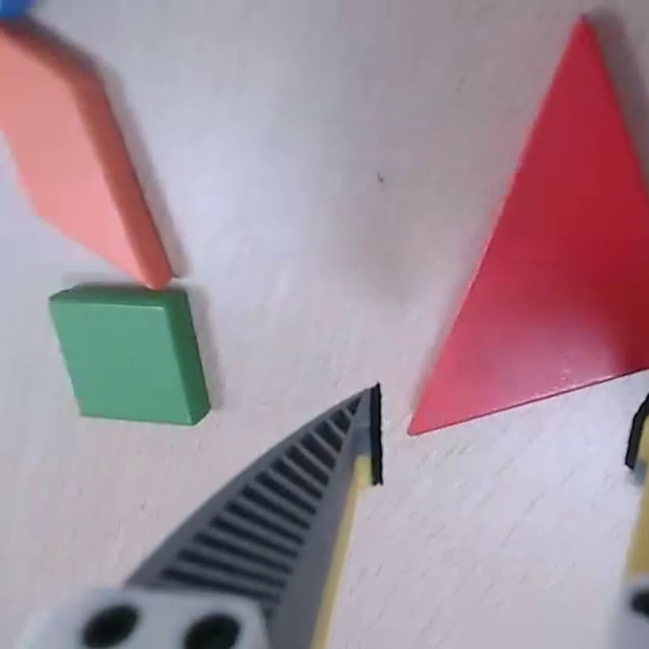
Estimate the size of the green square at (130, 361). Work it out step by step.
Real size ≈ 3.7 cm
Edges: (114, 284), (143, 420)
Apparent size = √((143 - 114)² + (420 - 284)²) = 139 px
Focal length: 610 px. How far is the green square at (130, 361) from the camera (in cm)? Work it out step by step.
Distance = focal length × real size / apparent size = 610 × 3.7 / 139 = 16.2 cm
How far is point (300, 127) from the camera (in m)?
0.14
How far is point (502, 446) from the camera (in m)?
0.15
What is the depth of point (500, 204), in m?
0.13
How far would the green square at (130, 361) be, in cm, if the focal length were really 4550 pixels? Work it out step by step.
Distance = focal length × real size / apparent size = 4550 × 3.7 / 139 = 121.1 cm
